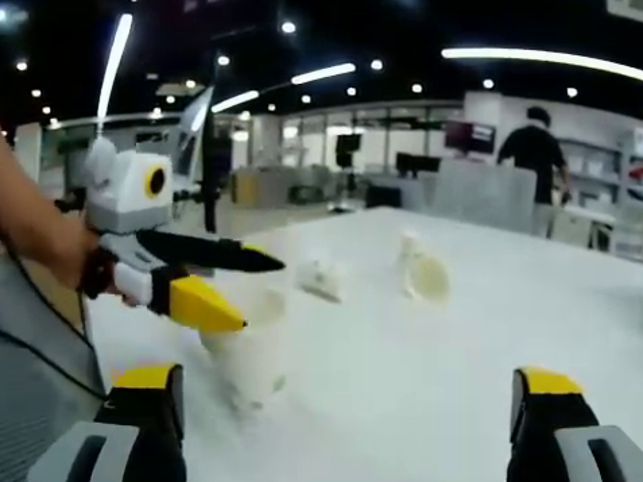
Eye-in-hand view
Prompt: closest to cam between pixel (506, 38) and pixel (333, 85)? Tell me briefly.
Response: It looks like pixel (506, 38) is nearer.

Prompt: Of the two, pixel (182, 91) and pixel (546, 220), which is closest to the camera? Tell me briefly.
Response: The closer one is pixel (546, 220).

Prompt: Which of pixel (481, 185) or pixel (303, 31) is the shorter distance from the camera? Tell me briefly.
Response: Pixel (481, 185) sits closer.

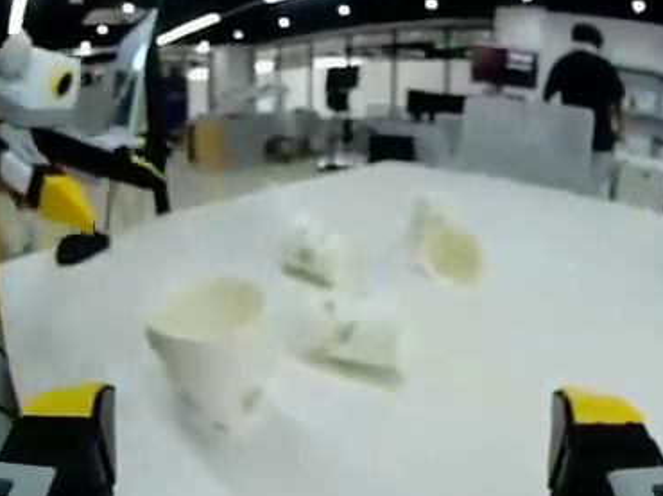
Prompt: closest to cam between pixel (219, 495) and pixel (570, 475)? Tell me briefly.
Response: It looks like pixel (570, 475) is nearer.

Prompt: Of the two, pixel (506, 407) and pixel (287, 97), which is closest to the camera? Tell me briefly.
Response: The closer one is pixel (506, 407).

Prompt: Which of pixel (427, 489) or pixel (153, 77) is the shorter distance from the camera? Tell me briefly.
Response: Pixel (427, 489) sits closer.

